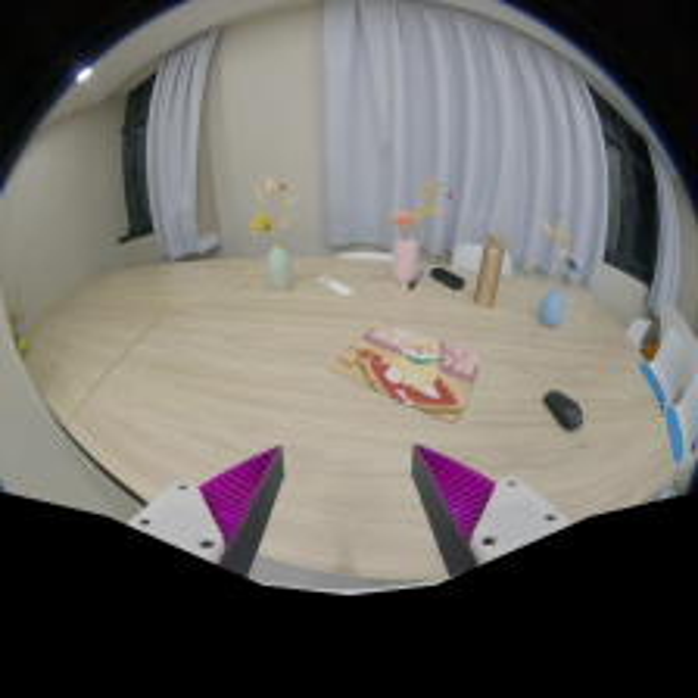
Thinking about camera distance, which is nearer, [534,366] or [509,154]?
[534,366]

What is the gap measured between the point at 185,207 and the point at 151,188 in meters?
0.344

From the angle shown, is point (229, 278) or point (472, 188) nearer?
point (229, 278)

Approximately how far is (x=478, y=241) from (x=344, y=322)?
3.508 feet

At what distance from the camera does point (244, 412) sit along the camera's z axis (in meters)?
0.434

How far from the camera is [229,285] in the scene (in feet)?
2.823

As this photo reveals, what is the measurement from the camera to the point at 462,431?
401mm

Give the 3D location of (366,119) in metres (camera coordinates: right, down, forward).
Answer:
(0.080, -1.090, 0.952)

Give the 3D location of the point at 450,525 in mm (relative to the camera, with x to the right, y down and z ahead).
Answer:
(37, 65, 79)

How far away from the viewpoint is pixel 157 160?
2.960ft

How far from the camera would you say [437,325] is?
651 millimetres

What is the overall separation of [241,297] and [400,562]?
778 millimetres

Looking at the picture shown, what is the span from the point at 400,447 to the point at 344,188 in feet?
3.990

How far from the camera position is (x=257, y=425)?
41.5 centimetres

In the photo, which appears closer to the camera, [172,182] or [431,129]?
[431,129]

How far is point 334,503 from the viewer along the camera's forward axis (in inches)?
12.39

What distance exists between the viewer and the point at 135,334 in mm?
625

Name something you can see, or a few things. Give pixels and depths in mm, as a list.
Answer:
- brown cylinder (490, 275): 675 mm
- pink bottle (409, 250): 769 mm
- colourful mat (415, 366): 528 mm
- bluish vase (556, 306): 603 mm
- small black mouse (565, 409): 381 mm
- light wooden table (219, 391): 473 mm
